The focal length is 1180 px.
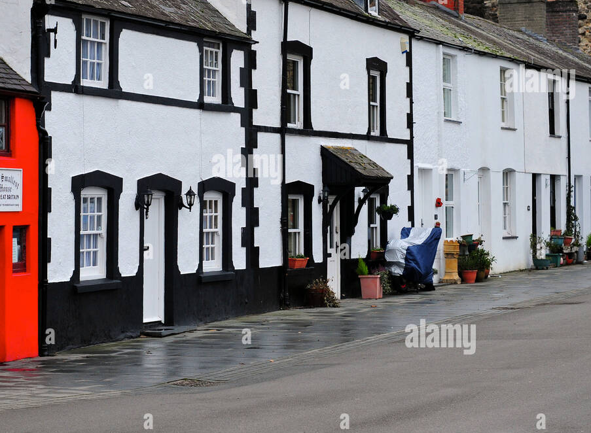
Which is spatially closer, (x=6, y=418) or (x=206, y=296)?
(x=6, y=418)

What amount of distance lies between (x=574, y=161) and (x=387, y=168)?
1404cm

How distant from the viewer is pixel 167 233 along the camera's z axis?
2068 centimetres

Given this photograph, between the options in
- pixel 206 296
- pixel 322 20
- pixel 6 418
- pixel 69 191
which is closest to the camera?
pixel 6 418

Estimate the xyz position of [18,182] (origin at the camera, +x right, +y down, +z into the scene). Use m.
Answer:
(-4.02, -0.49, 17.00)

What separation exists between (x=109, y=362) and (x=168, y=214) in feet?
15.0

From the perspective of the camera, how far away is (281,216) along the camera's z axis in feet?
79.1

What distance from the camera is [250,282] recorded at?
23.1 m

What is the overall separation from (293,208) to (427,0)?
54.7ft

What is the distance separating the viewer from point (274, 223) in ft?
78.4

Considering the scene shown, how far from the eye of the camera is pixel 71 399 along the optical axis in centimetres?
1320

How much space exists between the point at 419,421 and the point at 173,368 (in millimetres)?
5928

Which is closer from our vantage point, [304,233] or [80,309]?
[80,309]

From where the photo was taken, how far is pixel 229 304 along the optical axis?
73.2ft

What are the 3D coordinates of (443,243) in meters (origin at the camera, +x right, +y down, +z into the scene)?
(3.87, 0.71, 31.07)

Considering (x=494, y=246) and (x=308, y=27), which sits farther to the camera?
(x=494, y=246)

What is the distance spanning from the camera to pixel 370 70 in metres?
27.8

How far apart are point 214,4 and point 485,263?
40.5ft

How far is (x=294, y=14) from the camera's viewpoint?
24549mm

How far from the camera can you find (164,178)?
20339 millimetres

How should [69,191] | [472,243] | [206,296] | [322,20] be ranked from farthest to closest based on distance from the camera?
1. [472,243]
2. [322,20]
3. [206,296]
4. [69,191]

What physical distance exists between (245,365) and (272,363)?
446mm

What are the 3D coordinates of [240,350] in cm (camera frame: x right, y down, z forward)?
(-83, 201, 1772)
